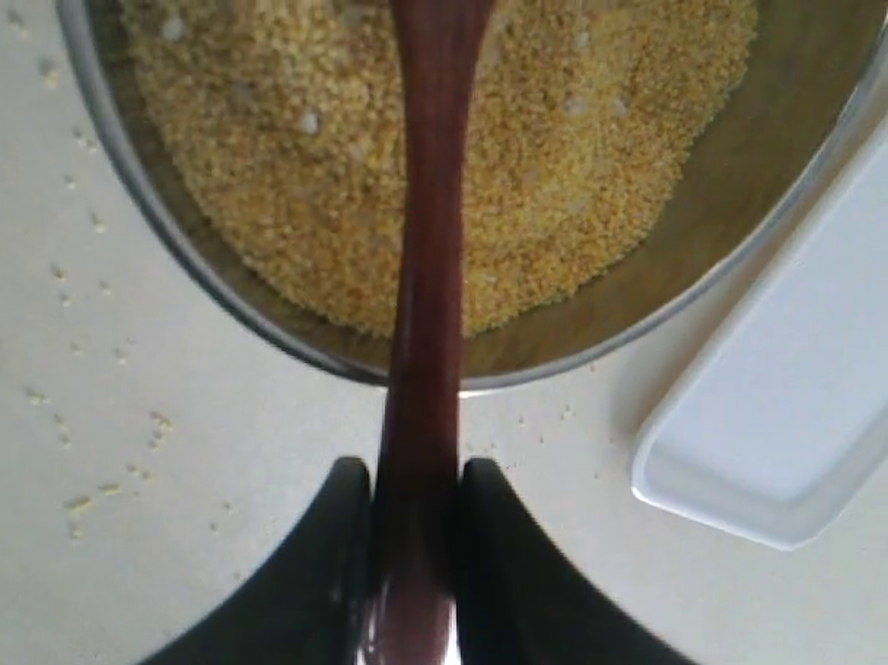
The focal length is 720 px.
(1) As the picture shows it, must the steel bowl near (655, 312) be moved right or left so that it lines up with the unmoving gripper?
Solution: Left
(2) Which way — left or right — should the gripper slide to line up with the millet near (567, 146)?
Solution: Right
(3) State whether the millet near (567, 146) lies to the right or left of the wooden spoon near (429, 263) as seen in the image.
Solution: Right
